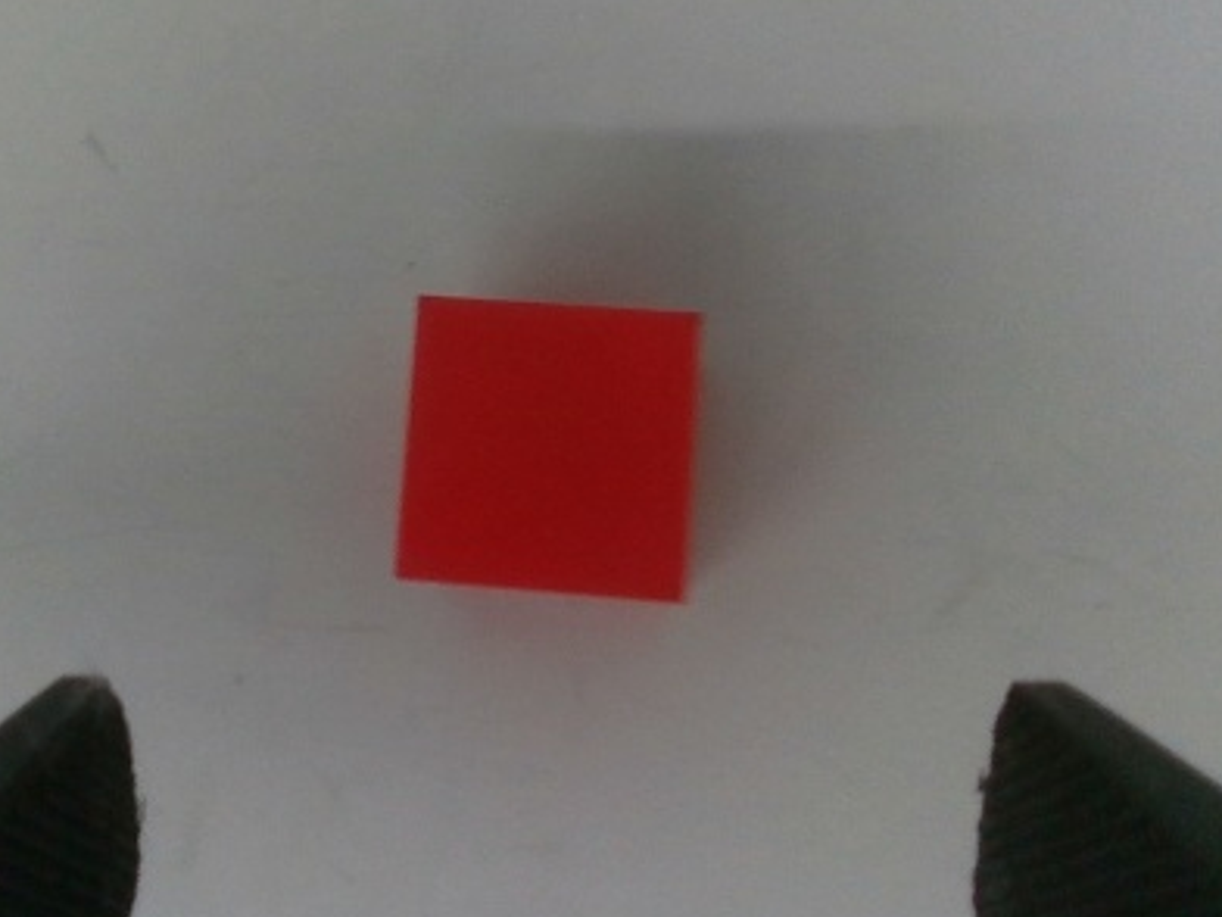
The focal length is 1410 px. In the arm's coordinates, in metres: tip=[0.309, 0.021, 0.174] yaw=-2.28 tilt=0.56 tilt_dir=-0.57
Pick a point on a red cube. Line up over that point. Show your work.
Red cube: pixel (556, 385)
Spot straight below the gripper: (584, 737)
Gap right in the picture ~ -0.003 m
Gap up in the picture ~ 0.060 m
Picture right, in the arm's axes = (cos(yaw), sin(yaw)) = (cos(-2.28), sin(-2.28)) = (-0.651, -0.759)
Picture up, in the arm's axes = (-sin(yaw), cos(yaw)) = (0.759, -0.651)
Move = gap right * picture right + gap up * picture up = -0.003 * (-0.651, -0.759) + 0.060 * (0.759, -0.651) = (0.047, -0.037) m
New position = tip + move = (0.309, 0.021) + (0.047, -0.037) = (0.356, -0.016) m
Length of the move = sqrt(0.047**2 + (-0.037)**2) = 0.060 m
Already lined up (within 0.02 m)? 0.060 >= 0.02, so no
